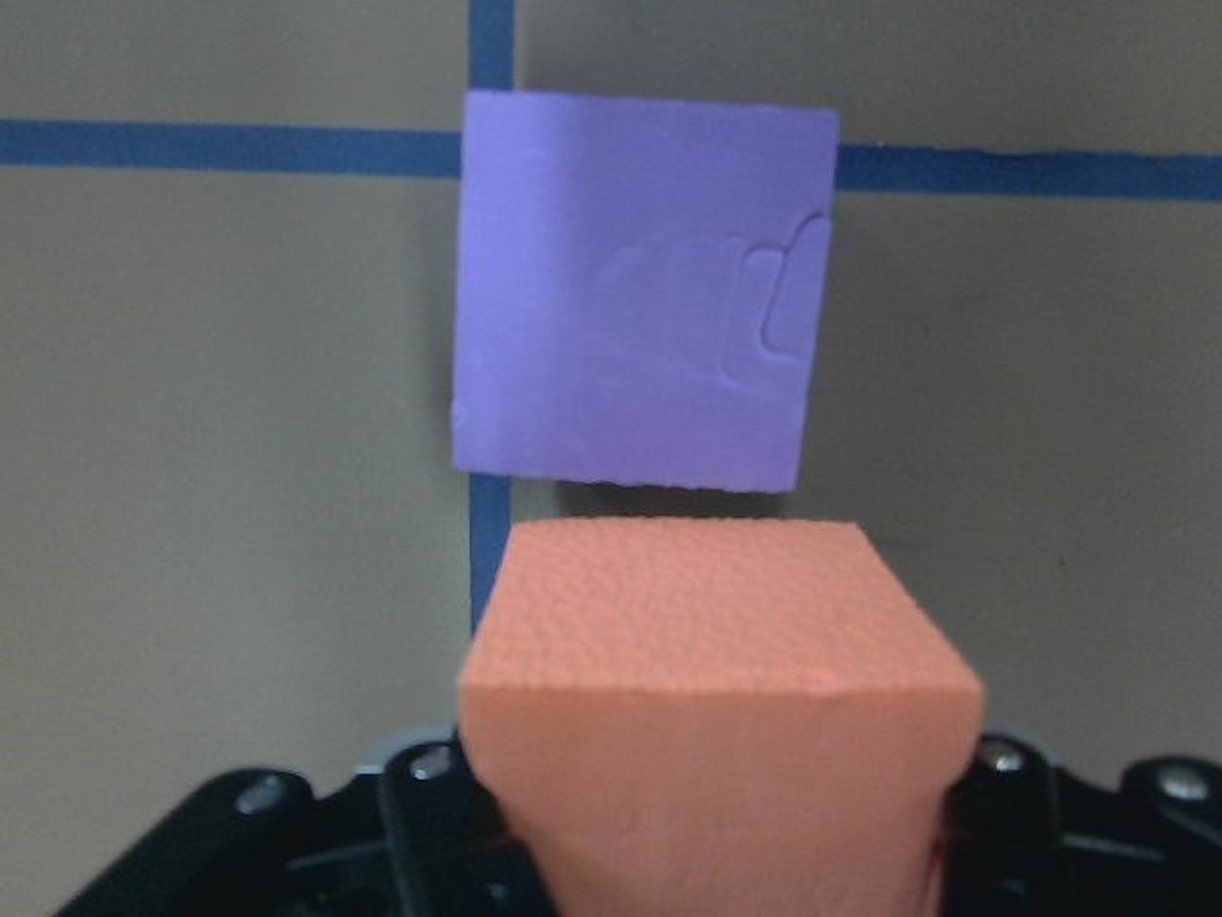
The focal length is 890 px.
**Question:** Tell me the distance from the viewpoint to the purple block at pixel [648, 287]. No need to be exact. Spell it out.
**Answer:** six inches

**Question:** What does the purple block at pixel [648, 287] measure across? No need to be exact. Spell it out.
**Answer:** two inches

**Question:** I need to know which of the blue tape crossing and the orange block at pixel [724, 669] is farther from the camera.
**Answer:** the blue tape crossing

**Question:** Using depth, how far is the purple block at pixel [648, 287] from the blue tape crossing at pixel [424, 153]? No need to be exact. Spell it out.
**Answer:** three inches

